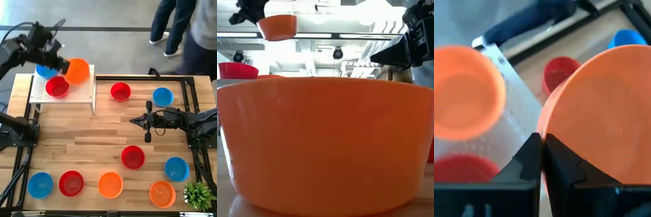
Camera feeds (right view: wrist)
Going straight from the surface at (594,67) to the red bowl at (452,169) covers 20 centimetres.
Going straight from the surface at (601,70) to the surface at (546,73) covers 36 centimetres.
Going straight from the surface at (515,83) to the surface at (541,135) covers 22 centimetres.
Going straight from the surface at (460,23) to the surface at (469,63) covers 138 centimetres.
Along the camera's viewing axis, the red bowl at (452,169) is 23 centimetres out.
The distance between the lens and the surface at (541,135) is 10 centimetres.
